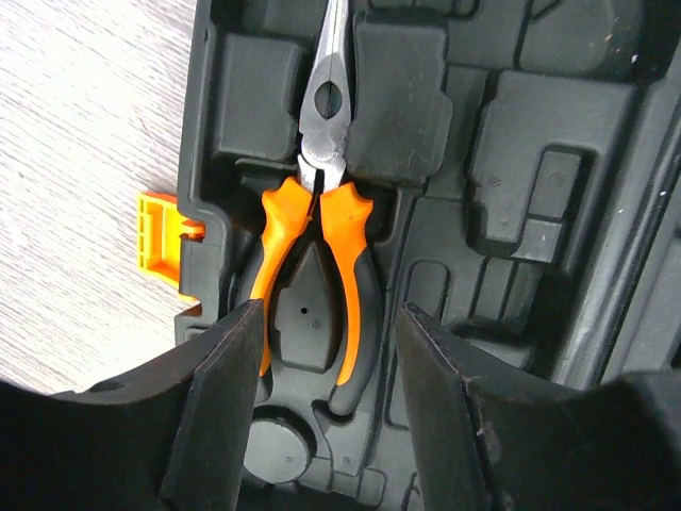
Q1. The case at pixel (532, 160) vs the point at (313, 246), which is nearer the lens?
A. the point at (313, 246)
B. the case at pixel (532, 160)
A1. B

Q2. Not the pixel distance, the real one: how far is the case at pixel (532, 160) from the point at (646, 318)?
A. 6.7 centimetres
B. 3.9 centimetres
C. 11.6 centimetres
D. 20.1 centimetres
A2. A

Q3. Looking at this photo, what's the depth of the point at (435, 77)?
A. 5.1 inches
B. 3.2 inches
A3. A

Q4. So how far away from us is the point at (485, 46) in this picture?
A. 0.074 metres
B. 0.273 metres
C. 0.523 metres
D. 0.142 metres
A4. D

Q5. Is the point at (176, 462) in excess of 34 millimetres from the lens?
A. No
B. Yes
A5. B

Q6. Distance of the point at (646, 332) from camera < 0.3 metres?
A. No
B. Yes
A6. B

